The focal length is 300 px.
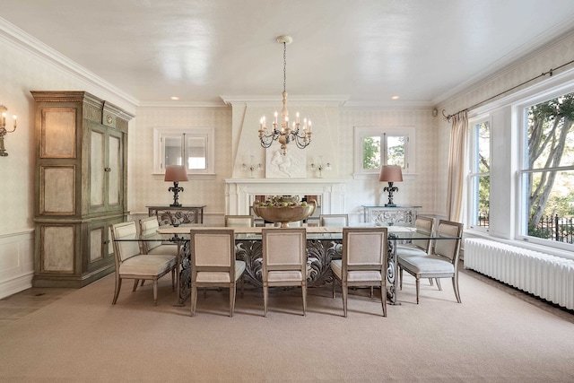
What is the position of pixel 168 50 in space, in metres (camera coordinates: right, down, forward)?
(-1.51, -1.79, 3.79)

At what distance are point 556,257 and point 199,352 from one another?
374cm

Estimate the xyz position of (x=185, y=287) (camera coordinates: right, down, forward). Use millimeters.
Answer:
(-1158, 1092, 3404)

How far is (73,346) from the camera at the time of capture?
237cm

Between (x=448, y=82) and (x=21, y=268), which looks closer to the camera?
(x=21, y=268)

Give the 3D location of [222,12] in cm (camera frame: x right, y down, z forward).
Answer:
(-63, -177, 295)

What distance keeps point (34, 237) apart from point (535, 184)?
6.47m

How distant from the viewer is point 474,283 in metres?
3.95

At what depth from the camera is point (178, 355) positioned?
2.24 meters

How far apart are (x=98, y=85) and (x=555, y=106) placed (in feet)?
21.4

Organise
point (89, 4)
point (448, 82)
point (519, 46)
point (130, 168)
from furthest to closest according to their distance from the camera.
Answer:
point (130, 168) → point (448, 82) → point (519, 46) → point (89, 4)

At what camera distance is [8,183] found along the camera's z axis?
3.51 m

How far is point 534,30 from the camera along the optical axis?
3248 millimetres

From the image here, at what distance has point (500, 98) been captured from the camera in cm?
426

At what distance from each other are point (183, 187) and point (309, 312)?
13.6ft

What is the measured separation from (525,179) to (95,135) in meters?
5.88

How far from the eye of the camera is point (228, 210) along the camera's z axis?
5738mm

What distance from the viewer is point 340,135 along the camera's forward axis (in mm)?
6195

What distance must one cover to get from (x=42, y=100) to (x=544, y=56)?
6179 mm

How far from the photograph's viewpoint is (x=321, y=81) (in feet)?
16.2

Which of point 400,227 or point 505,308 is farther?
point 400,227

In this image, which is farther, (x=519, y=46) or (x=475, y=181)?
(x=475, y=181)

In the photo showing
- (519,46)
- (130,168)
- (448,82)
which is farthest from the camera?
(130,168)
